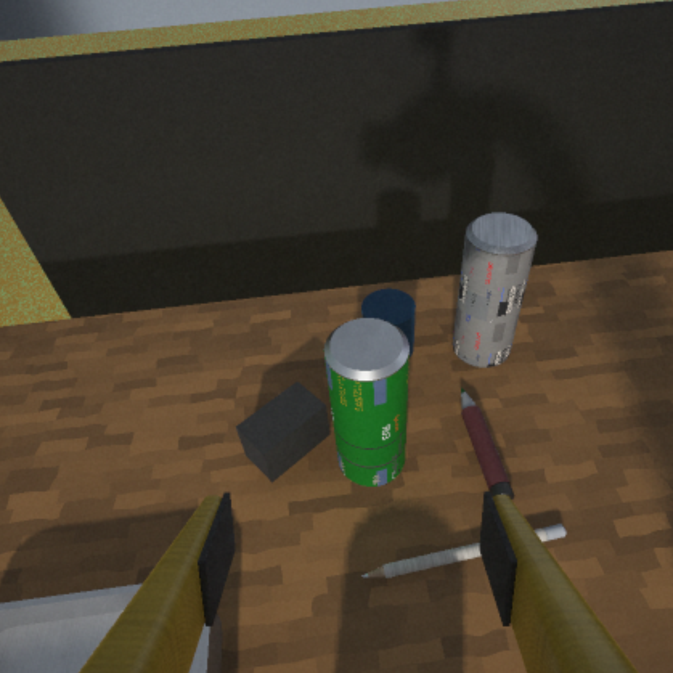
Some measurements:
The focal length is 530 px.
Question: Give the depth of the block at [285, 431] relative to the camera. Measure in meters. Leave out the unit.
Answer: 0.399

Question: What is the distance between the camera and the can at [368, 399] in meters? Leave out the unit.
Answer: 0.324

Question: which is deeper the cylinder at [392, 310] or the pen at [450, 556]
Answer: cylinder

Question: What's the camera depth reading for point [7, 151] in meters? Leave out the unit.
Answer: 0.736

Question: Quick one: depth of point [325, 444] in meters? Leave out the unit.
Answer: 0.436

Question: Estimate the distance that separates the block at [285, 431] and the pen at [450, 556]. Measure in meters. Leave out the unit.
Answer: 0.145

Question: For this image, is the camera closer to point [551, 222] or not, when compared with the marker at [485, 448]? Answer yes or no.
Answer: no

Question: Straight-line distance, the can at [368, 399] to the marker at [485, 448] in meters? Leave out the unit.
Answer: 0.132

